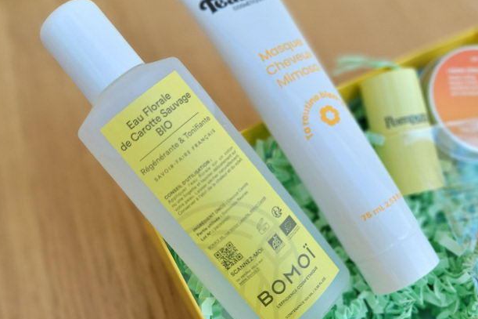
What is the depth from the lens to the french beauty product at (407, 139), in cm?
22.6
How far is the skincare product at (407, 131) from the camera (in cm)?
22.6
